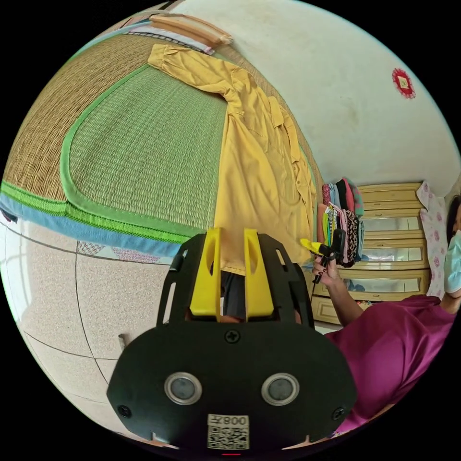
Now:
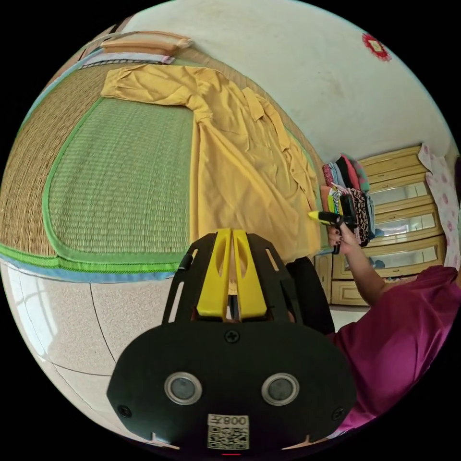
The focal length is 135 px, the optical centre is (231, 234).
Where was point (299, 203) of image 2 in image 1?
[299, 213]
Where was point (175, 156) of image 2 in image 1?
[207, 141]
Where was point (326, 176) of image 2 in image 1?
[324, 195]
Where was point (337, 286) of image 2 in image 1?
[316, 302]
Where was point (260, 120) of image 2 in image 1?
[278, 128]
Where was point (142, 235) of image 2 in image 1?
[168, 203]
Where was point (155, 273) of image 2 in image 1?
[171, 244]
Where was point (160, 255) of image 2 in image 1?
[182, 226]
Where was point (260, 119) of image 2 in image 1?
[279, 127]
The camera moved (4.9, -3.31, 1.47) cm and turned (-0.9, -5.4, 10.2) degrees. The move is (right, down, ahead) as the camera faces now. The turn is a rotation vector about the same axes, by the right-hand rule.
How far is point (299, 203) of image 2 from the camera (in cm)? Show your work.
Same point in image 1: (299, 213)
Lens distortion: too large to triangulate
Depth by eye ≈ 49.5 cm
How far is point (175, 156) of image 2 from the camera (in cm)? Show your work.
Same point in image 1: (207, 141)
Lens distortion: too large to triangulate
Depth by eye ≈ 21.9 cm
